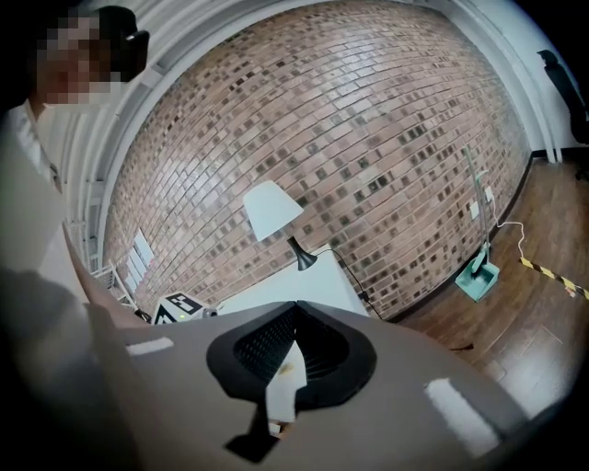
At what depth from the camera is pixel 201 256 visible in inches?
30.38

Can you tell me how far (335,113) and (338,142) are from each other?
0.151m

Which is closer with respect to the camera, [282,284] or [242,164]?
[282,284]

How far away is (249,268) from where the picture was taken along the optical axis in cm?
74.3

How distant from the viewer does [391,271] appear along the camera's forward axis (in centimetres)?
64.9

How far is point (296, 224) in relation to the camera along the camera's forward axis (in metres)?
0.655

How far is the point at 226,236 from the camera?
2.352ft

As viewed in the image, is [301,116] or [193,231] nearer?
[301,116]

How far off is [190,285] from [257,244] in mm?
681

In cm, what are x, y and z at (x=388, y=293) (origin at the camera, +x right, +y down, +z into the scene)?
(54.4, 35.5, 68.0)

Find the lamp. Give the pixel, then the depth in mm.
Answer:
(273,211), 447 mm

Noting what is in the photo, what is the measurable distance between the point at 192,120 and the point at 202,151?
254 mm

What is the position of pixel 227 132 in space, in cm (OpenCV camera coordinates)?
(-35.3, -52.4, 59.0)

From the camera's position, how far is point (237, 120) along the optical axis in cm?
57.0

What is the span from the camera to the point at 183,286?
0.866 metres

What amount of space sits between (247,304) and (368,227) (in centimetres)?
66.1

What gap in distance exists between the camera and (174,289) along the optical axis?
89.7 centimetres

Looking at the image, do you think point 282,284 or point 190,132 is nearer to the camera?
point 282,284
